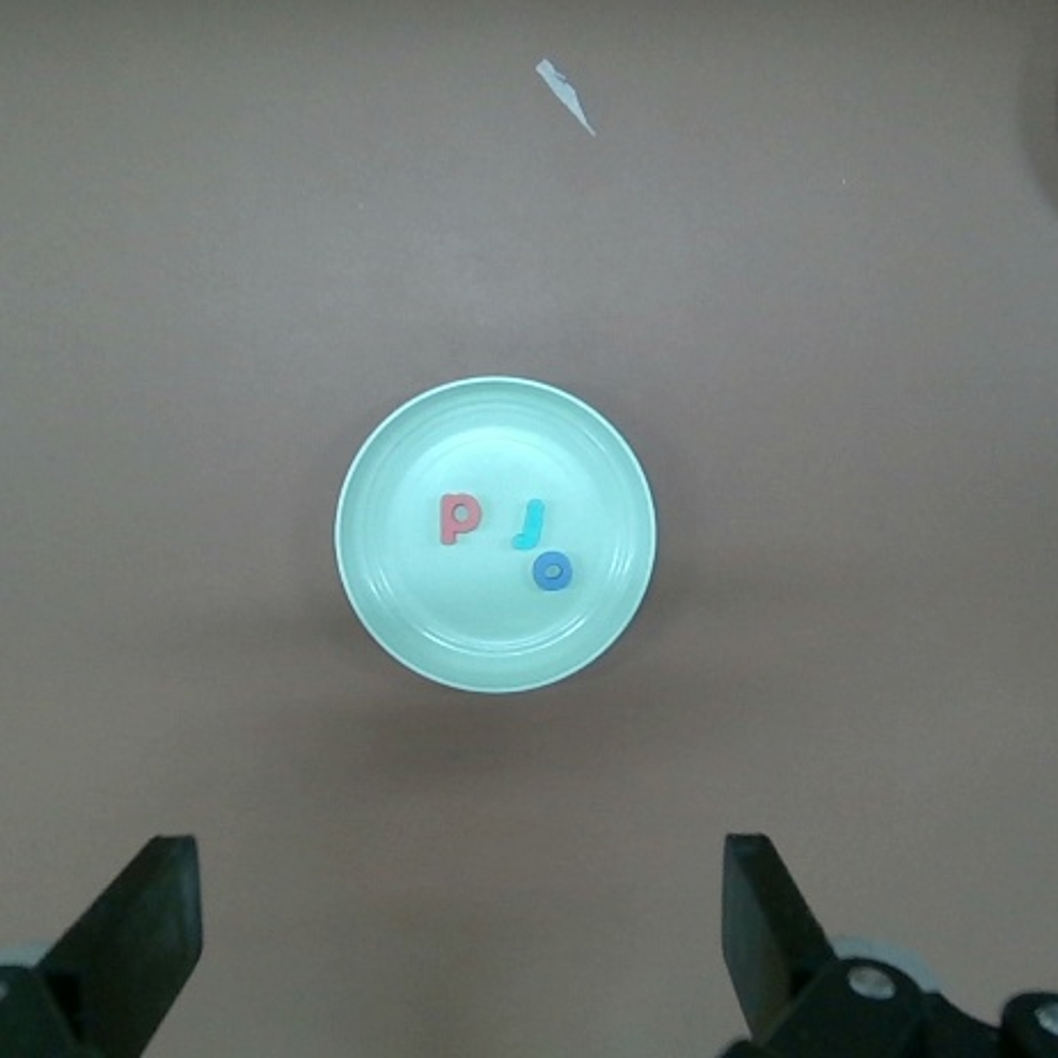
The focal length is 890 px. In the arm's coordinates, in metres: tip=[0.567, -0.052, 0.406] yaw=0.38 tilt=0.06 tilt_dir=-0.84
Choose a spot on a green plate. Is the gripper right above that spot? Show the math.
Green plate: pixel (495, 520)
Where the gripper would land: (490, 523)
Error right in the picture: about 0.004 m
Error up in the picture: about 0.001 m
Picture right, in the arm's axes = (cos(yaw), sin(yaw)) = (cos(0.38), sin(0.38)) = (0.929, 0.371)
Picture up, in the arm's axes = (-sin(yaw), cos(yaw)) = (-0.371, 0.929)
Move = error right * picture right + error up * picture up = 0.004 * (0.929, 0.371) + 0.001 * (-0.371, 0.929) = (0.003, 0.002) m
Target = tip + move = (0.567, -0.052) + (0.003, 0.002) = (0.570, -0.050) m
Distance to move = sqrt(0.003^2 + 0.002^2) = 0.004 m
Lined up (within 0.02 m)? 0.004 < 0.02, so yes
